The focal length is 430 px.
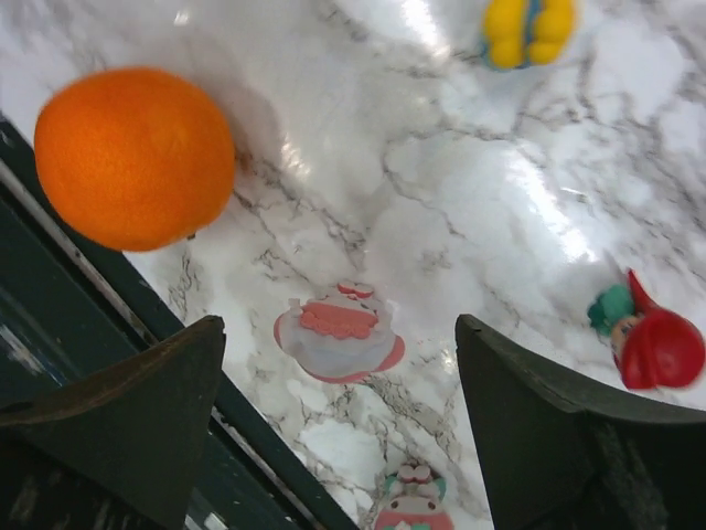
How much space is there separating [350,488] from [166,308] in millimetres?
160

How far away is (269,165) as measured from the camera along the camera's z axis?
0.705ft

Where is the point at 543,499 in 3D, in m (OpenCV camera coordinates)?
(0.035, 0.043, 0.080)

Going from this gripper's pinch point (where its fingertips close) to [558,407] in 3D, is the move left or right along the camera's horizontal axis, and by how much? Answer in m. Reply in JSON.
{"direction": "right", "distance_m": 0.040}

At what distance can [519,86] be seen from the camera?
0.617 ft

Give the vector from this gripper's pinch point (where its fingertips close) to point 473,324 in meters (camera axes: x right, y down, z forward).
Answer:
(0.041, -0.003, -0.020)

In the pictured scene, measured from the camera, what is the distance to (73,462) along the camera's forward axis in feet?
0.23

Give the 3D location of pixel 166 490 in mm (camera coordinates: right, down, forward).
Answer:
(-45, 53, 102)

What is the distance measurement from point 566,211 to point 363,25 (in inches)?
4.93

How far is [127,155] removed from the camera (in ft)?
0.49

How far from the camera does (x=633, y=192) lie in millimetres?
195

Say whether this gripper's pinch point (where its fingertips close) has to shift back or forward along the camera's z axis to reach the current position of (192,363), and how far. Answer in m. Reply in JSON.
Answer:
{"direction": "back", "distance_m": 0.030}

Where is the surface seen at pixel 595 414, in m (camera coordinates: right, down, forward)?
(0.035, 0.022, 0.064)

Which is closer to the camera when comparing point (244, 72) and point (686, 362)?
point (686, 362)

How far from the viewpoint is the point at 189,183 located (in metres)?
0.16

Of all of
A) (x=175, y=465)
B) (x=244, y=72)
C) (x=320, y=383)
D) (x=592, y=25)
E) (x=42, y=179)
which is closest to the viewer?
(x=175, y=465)

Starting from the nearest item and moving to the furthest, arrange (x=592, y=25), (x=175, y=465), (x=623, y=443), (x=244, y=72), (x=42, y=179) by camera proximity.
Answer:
1. (x=623, y=443)
2. (x=175, y=465)
3. (x=42, y=179)
4. (x=592, y=25)
5. (x=244, y=72)

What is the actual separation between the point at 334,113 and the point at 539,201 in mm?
105

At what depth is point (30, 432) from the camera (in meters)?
0.06

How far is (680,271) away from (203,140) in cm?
22.2

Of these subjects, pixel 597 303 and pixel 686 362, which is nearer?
pixel 686 362

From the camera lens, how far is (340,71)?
0.645ft

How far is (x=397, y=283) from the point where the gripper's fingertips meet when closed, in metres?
0.08

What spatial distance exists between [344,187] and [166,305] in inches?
5.04

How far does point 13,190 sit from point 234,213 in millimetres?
134

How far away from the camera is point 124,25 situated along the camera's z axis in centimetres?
20.3
